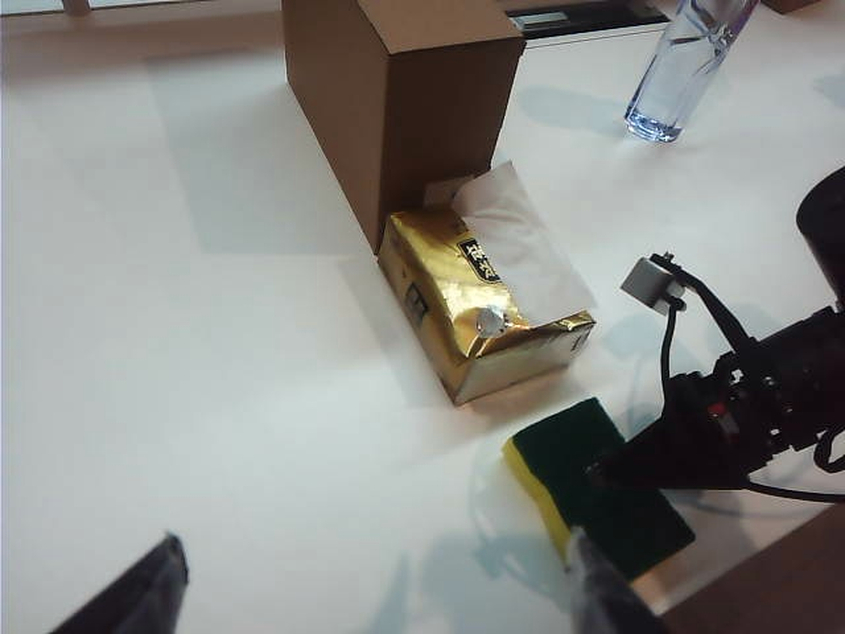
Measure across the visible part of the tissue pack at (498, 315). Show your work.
Physical size: about 13.7 cm
Edge pixels: (441, 206), (530, 376)
Size in pixels = sqrt((530 - 441)^2 + (376 - 206)^2) = 192 px
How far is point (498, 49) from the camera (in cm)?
36.5
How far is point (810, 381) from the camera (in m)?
0.294
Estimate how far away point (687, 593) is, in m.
0.362
